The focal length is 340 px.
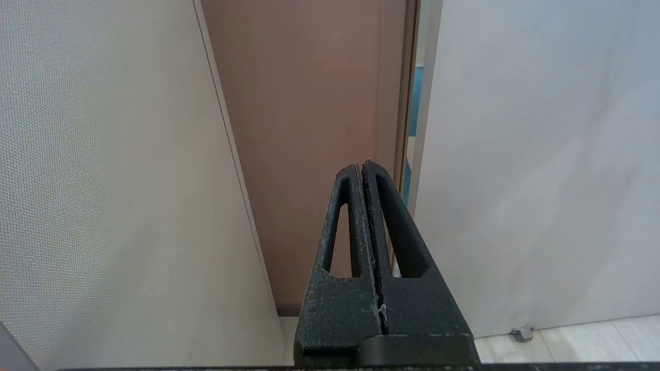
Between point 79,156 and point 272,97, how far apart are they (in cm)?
40.9

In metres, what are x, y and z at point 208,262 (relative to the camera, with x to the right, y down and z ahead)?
(-0.148, 0.087, 0.405)

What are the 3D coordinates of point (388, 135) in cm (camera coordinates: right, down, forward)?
(10.8, -10.4, 64.0)

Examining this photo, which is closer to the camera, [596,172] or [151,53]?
[151,53]

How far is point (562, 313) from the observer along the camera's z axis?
778 millimetres

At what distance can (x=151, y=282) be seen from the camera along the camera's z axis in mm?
278

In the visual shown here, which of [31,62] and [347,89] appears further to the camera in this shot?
[347,89]

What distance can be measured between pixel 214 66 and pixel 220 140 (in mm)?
106

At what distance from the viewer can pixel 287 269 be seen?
0.86 metres

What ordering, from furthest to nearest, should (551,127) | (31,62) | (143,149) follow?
1. (551,127)
2. (143,149)
3. (31,62)

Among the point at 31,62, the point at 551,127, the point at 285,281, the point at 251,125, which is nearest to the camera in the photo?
the point at 31,62

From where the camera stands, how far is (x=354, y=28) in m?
0.53

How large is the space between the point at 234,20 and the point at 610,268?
849 mm

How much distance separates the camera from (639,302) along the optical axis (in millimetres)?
768

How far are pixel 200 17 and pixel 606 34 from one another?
0.50 m

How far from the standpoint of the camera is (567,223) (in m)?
0.60

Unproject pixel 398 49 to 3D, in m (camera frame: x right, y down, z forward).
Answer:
(0.109, -0.229, 0.549)

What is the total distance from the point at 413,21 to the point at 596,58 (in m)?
0.25

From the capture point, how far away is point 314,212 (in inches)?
29.43

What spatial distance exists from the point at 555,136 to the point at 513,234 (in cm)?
19.7

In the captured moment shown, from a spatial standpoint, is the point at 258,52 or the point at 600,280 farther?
the point at 600,280

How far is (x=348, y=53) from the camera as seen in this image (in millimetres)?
551

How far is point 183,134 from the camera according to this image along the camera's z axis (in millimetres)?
357
